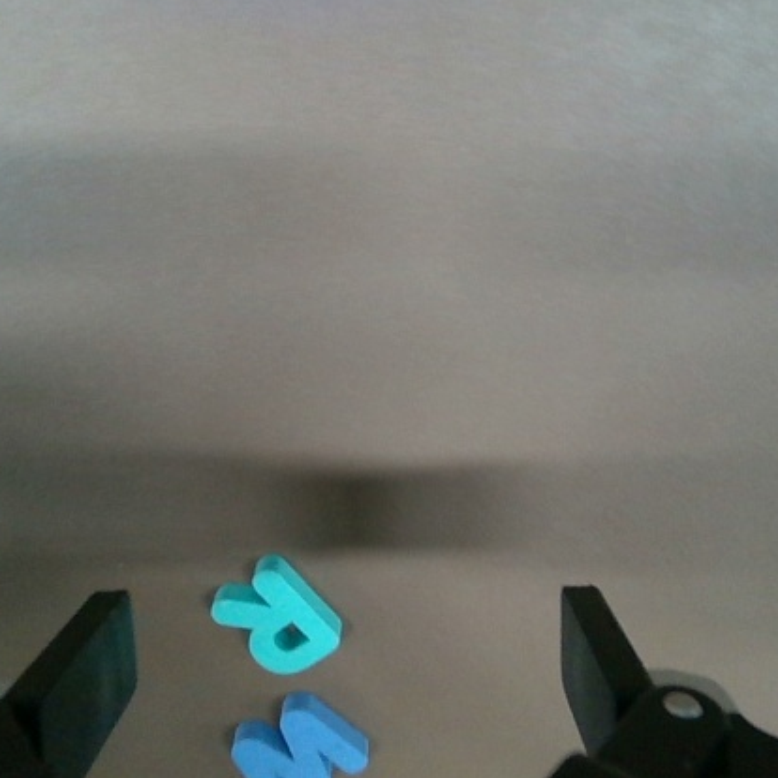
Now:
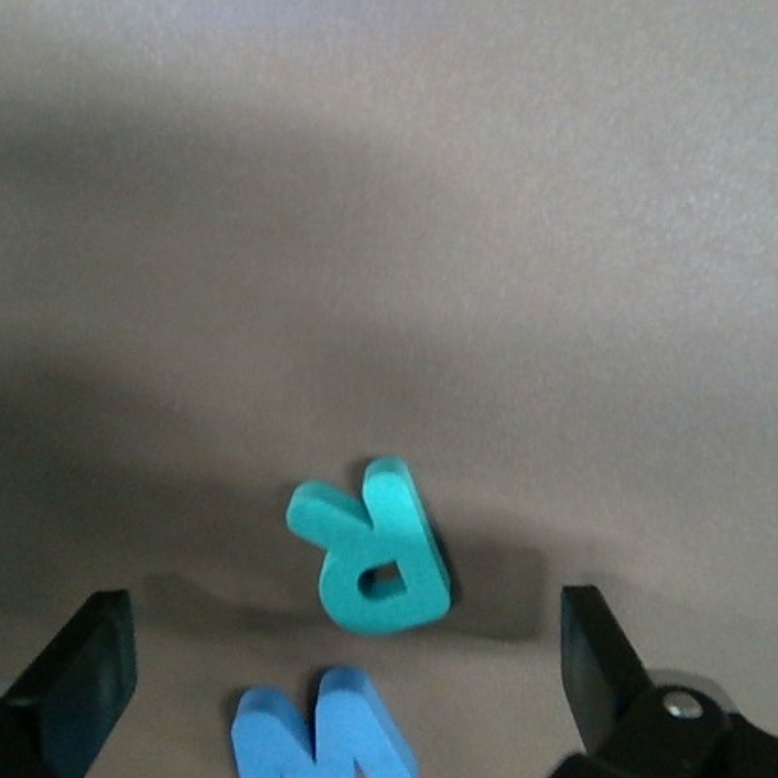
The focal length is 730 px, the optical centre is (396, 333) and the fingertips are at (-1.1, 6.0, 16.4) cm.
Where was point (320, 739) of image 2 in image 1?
[291, 744]
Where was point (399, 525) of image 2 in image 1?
[286, 600]
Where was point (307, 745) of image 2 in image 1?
[285, 750]
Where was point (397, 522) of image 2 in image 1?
[284, 599]
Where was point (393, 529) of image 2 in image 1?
[283, 603]
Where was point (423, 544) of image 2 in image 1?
[308, 608]
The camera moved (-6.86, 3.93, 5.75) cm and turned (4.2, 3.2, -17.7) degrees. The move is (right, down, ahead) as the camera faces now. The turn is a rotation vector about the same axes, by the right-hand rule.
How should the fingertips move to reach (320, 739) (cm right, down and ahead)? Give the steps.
In image 1: (291, 744)
Lens distortion: small
Corrected for the turn = (291, 744) rotated by (-4.2, -3.2, 17.7) degrees = (108, 762)
Shift in x = 108 - 320 = -212 px
Pixels from centre = 108 - 396 = -288 px
Depth = (focal length * move right - pixels from centre * move ahead) / shift = (730 * (-6.86) - (-288) * 5.75) / (-212) = (-5007.8 - (-1656)) / (-212) = -3351.8 / (-212) = 15.8 cm
Right of the camera = (x - centre x) * depth / focal length = (320 - 396) * 15.8 / 730 = -1.6 cm
Down from the camera = (y - centre y) * depth / focal length = (739 - 333) * 15.8 / 730 = 8.8 cm
Offset = (right, down, depth) - fingertips = (-1.6, 8.8, 15.8) - (-1.1, 6.0, 16.4) = (-0.5, 2.8, -0.6) cm
Between the fingers? no
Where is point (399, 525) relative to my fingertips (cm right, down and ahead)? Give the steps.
In image 1: (286, 600)
Lens distortion: small
Corrected for the turn = (286, 600) rotated by (-4.2, -3.2, 17.7) degrees = (153, 611)
Shift in x = 153 - 399 = -246 px
Pixels from centre = 153 - 396 = -243 px
Depth = (focal length * move right - pixels from centre * move ahead) / shift = (730 * (-6.86) - (-243) * 5.75) / (-246) = (-5007.8 - (-1397.25)) / (-246) = -3610.55 / (-246) = 14.7 cm
Right of the camera = (x - centre x) * depth / focal length = (399 - 396) * 14.7 / 730 = 0.1 cm
Down from the camera = (y - centre y) * depth / focal length = (525 - 333) * 14.7 / 730 = 3.9 cm
Offset = (right, down, depth) - fingertips = (0.1, 3.9, 14.7) - (-1.1, 6.0, 16.4) = (1.2, -2.1, -1.7) cm
Between the fingers? no
